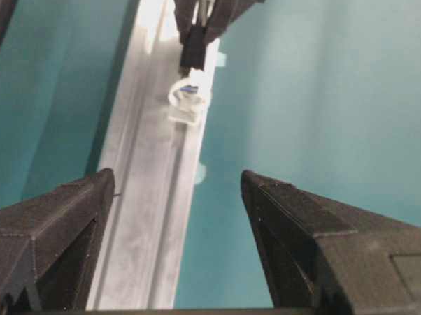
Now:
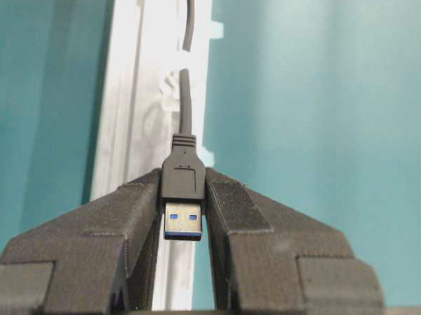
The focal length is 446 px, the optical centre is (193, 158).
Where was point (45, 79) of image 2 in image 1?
[61, 78]
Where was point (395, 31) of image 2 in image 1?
[375, 85]
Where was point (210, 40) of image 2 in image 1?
[216, 68]
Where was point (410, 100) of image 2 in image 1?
[383, 146]
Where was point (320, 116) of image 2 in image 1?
[304, 148]
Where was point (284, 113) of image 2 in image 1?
[273, 141]
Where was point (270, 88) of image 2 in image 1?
[263, 117]
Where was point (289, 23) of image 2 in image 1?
[285, 64]
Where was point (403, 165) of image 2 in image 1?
[372, 201]
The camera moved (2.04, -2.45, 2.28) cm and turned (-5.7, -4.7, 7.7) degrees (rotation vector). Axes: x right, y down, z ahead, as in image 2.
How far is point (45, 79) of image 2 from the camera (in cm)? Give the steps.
In image 1: (61, 78)
Lens distortion: small
Corrected for the turn = (61, 78) rotated by (5.7, 4.7, -7.7) degrees = (85, 50)
Shift in x = 85 - 45 = 40 px
Pixels from centre = 85 - 193 = -108 px
Depth = (focal length * move right - pixels from centre * move ahead) / shift = (446 * 2.04 - (-108) * 2.28) / 40 = (909.84 - (-246.24)) / 40 = 1156.08 / 40 = 28.9 cm
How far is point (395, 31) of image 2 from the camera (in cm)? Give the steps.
In image 1: (375, 85)
Lens distortion: small
Corrected for the turn = (375, 85) rotated by (5.7, 4.7, -7.7) degrees = (409, 7)
Shift in y = 7 - 31 = -24 px
Pixels from centre = 7 - 158 = -151 px
Depth = (focal length * move down - pixels from centre * move ahead) / shift = (446 * (-2.45) - (-151) * 2.28) / (-24) = (-1092.7 - (-344.28)) / (-24) = -748.42 / (-24) = 31.2 cm
